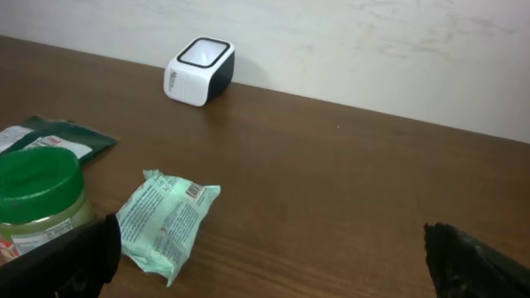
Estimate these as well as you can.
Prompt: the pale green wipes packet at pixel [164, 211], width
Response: 0.066 meters

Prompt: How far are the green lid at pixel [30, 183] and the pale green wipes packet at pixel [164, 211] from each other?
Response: 0.105 meters

